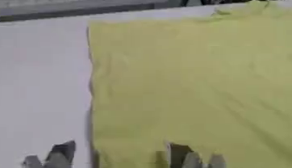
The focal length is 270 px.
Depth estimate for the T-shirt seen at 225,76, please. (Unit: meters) 0.357 m
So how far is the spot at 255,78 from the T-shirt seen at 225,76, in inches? 1.4 in
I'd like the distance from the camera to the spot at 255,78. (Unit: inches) 13.9 in
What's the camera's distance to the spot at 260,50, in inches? 16.9 in
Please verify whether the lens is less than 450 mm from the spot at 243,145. Yes
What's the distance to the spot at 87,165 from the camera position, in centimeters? 21.8 cm
